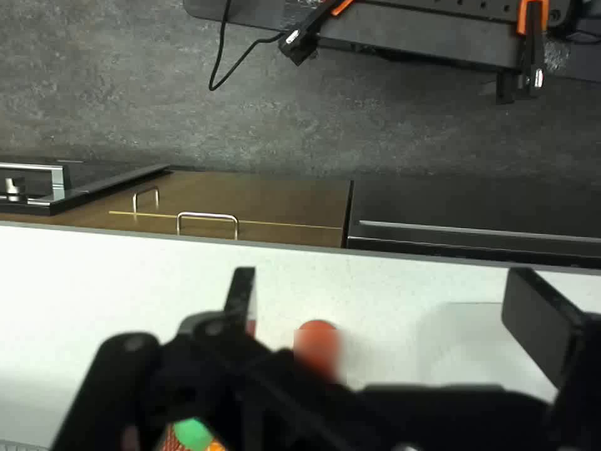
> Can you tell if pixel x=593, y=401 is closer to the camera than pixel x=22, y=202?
yes
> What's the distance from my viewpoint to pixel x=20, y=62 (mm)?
Estimated at 1549 mm.
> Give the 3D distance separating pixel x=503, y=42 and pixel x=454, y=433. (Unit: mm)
About 615 mm.
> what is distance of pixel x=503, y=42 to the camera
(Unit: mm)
Looks like 589 mm.
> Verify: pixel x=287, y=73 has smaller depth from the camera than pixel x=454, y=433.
no
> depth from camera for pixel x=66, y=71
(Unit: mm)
The camera is 1530 mm from pixel x=66, y=71.
